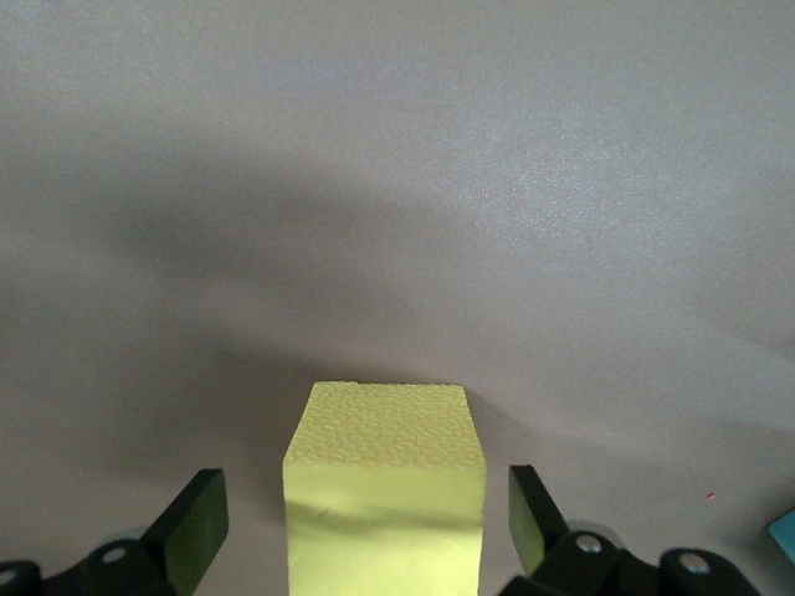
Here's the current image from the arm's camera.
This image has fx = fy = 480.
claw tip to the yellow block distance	1.1 in.
